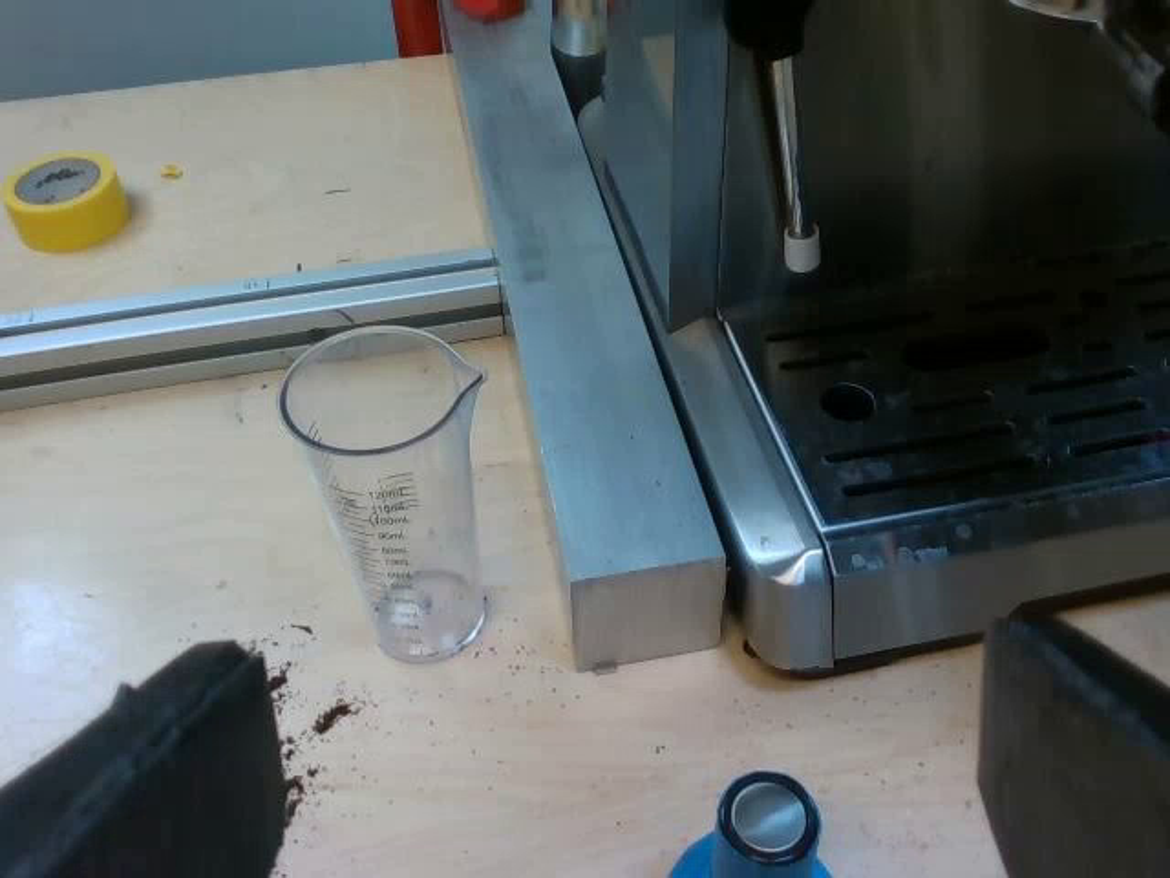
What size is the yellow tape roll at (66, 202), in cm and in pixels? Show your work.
Actual span: about 5.4 cm
Edge pixels: (14, 222), (117, 181)
Apparent span = sqrt((117 - 14)^2 + (222 - 181)^2) = 111 px
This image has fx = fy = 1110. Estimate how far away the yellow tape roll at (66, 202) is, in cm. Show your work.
Distance = focal length * actual span / apparent span = 1110 * 5.4 / 111 = 54.0 cm
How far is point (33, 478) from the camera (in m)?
0.45
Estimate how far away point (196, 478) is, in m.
0.45
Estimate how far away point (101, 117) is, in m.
0.65
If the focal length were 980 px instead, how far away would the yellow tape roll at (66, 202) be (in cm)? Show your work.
Distance = focal length * actual span / apparent span = 980 * 5.4 / 111 = 47.7 cm
